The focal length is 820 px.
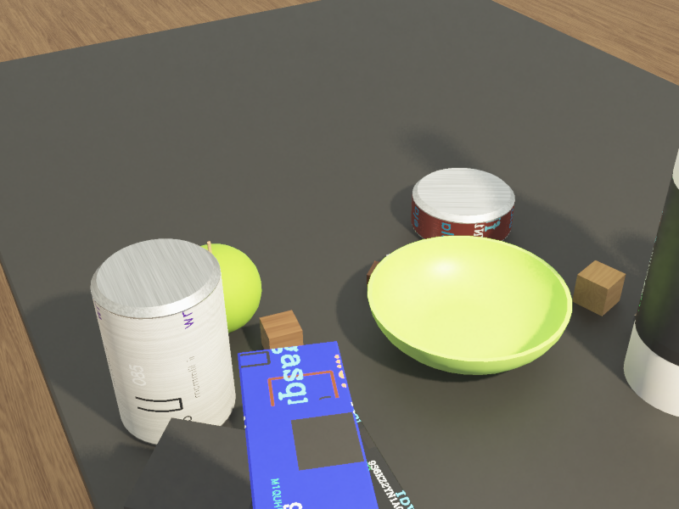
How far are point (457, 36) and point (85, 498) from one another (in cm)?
94.4

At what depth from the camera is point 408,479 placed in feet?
1.598

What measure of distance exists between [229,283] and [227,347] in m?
0.068

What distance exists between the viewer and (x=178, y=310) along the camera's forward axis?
450mm

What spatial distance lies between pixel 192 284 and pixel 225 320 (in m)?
0.041

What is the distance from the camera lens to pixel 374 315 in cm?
55.2

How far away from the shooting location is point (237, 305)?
0.563 m

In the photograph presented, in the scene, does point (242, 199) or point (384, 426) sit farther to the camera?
point (242, 199)

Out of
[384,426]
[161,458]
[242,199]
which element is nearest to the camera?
[161,458]

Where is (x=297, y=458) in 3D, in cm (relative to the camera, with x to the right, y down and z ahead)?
(-1.4, 6.6, 26.6)

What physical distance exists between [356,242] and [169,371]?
10.11 inches

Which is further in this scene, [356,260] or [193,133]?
[193,133]

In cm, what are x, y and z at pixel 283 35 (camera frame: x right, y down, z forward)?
(-7.4, -28.7, 107.7)

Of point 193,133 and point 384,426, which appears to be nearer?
point 384,426

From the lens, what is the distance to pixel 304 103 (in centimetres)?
90.9

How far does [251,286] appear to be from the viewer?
571 mm

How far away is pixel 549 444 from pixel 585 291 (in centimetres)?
14.5

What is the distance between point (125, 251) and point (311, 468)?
26.6 cm

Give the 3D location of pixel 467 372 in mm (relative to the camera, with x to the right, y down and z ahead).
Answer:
(82, 76, 527)

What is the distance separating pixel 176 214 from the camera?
28.62 inches

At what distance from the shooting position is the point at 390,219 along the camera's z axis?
71.6 cm

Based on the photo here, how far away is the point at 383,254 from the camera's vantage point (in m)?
0.673

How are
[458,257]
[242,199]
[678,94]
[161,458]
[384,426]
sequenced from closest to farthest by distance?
[161,458], [384,426], [458,257], [242,199], [678,94]
